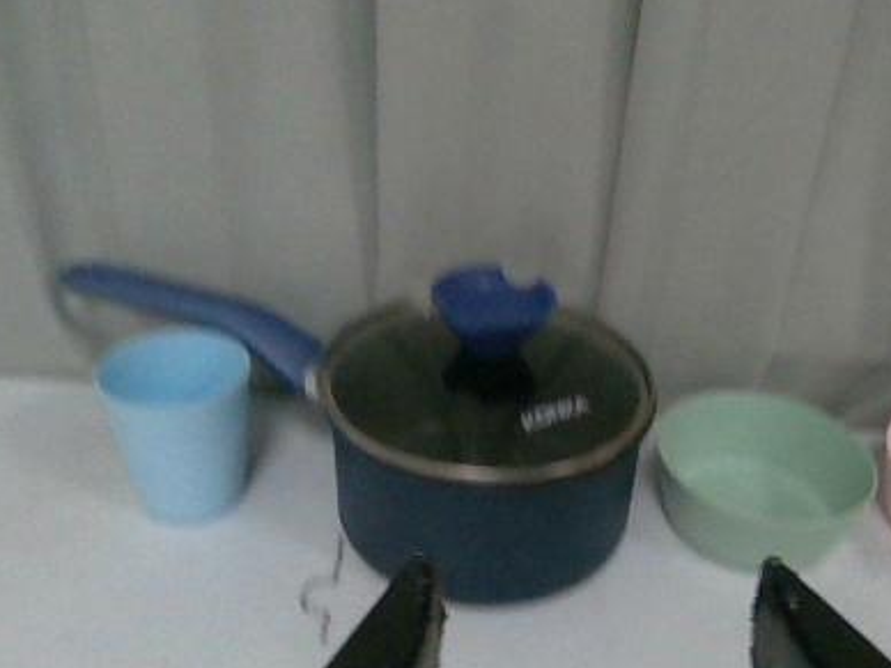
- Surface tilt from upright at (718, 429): 19 degrees
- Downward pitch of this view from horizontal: 29 degrees
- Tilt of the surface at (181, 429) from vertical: 9 degrees
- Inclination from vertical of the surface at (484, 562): 9 degrees
